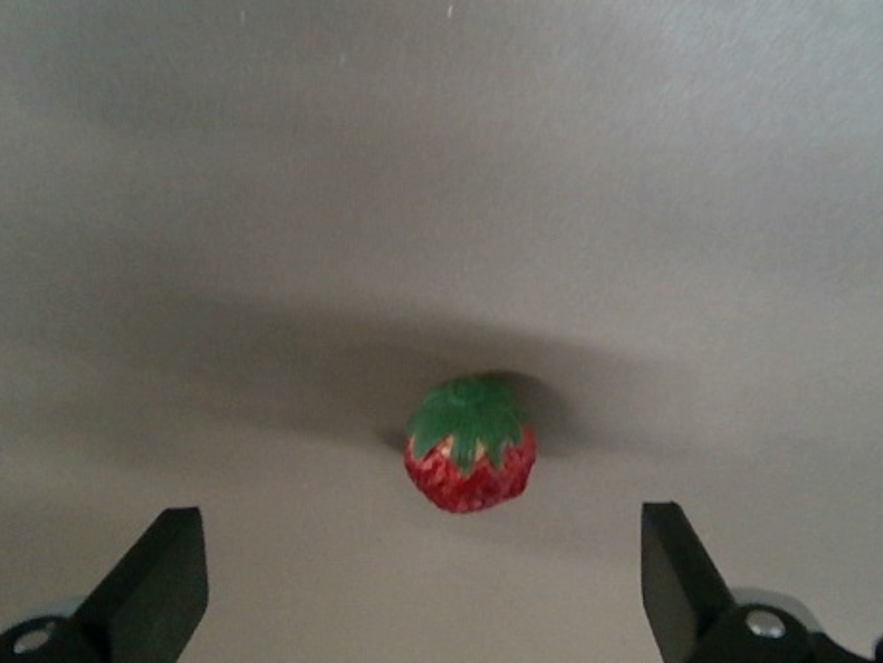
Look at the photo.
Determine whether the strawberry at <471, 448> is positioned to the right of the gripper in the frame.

Yep.

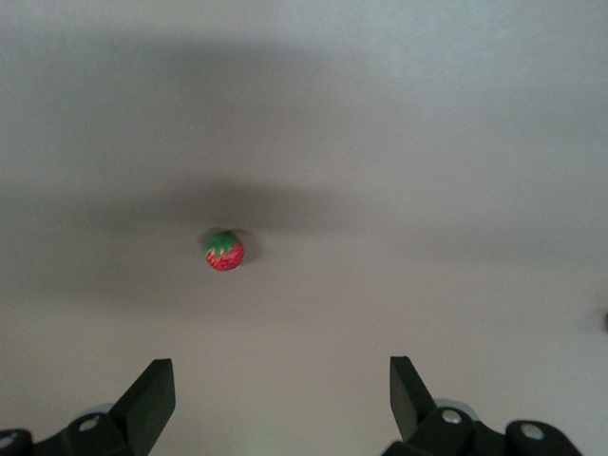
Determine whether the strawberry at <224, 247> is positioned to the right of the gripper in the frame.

Nope.

